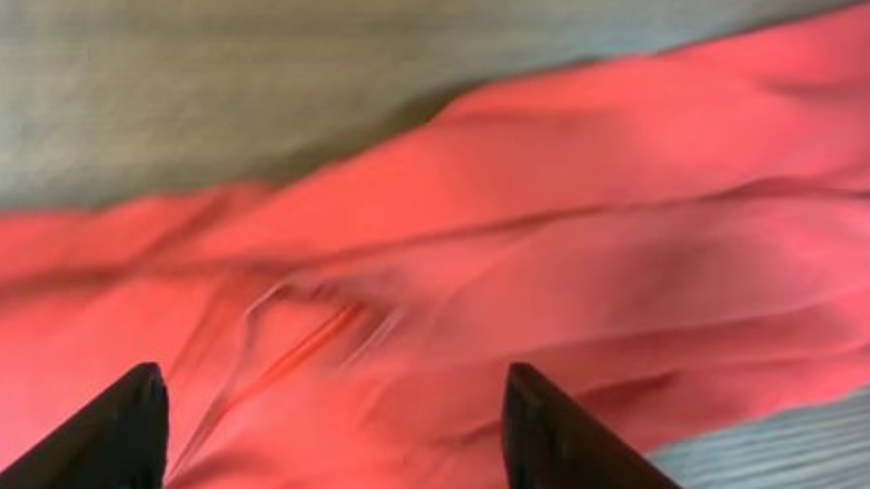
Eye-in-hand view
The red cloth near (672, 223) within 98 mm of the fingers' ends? no
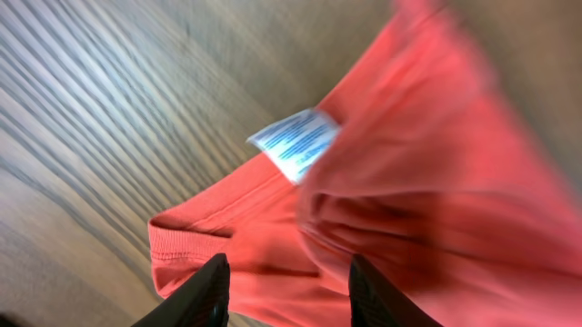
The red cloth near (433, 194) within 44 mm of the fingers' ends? no
